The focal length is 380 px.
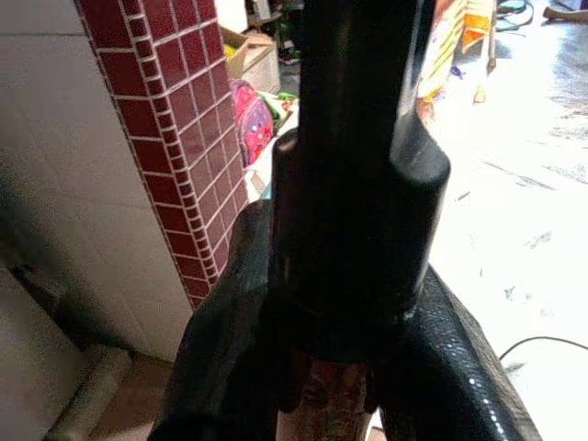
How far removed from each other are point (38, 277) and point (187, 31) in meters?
0.65

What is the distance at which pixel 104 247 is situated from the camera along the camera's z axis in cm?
65.7

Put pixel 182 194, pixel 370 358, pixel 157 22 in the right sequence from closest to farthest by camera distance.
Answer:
pixel 370 358 → pixel 157 22 → pixel 182 194

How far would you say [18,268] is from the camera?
772mm

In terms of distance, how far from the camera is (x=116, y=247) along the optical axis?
0.64m

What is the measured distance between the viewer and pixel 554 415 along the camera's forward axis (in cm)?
74.2

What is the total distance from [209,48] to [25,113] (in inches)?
10.60

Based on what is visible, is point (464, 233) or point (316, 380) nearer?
point (316, 380)

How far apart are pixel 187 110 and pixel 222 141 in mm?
100

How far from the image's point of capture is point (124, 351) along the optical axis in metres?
0.88

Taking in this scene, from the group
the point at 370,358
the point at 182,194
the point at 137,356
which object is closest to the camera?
the point at 370,358

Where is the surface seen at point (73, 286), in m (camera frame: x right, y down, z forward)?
(-0.481, 0.152, 0.808)

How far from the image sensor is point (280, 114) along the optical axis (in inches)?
38.15

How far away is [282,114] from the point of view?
974 mm

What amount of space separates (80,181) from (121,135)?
0.488ft

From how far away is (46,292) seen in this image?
2.602 feet

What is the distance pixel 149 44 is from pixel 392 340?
16.22 inches

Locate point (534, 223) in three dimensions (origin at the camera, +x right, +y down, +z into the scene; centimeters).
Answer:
(73.6, 2.3, 113.7)

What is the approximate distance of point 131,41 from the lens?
0.37m

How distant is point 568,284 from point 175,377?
1173 millimetres

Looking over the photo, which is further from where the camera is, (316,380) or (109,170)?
(109,170)

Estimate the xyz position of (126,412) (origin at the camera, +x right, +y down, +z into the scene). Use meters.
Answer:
(-0.374, 0.434, 0.821)

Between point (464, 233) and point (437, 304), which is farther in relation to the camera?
point (464, 233)
